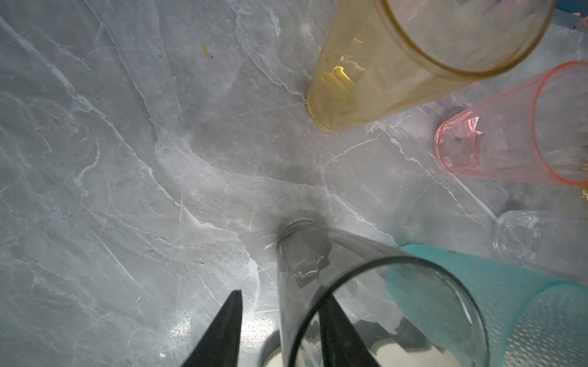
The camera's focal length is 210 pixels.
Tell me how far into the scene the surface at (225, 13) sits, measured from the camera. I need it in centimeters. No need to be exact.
Looks like 20 centimeters.

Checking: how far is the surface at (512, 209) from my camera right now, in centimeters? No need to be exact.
About 25 centimeters from the camera.

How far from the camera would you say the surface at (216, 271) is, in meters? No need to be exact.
0.21 meters.

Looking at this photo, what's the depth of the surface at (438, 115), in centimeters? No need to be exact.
Looks like 24 centimeters.

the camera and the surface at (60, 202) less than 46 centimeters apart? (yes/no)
yes

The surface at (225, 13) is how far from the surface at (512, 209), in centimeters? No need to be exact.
My estimate is 39 centimeters.

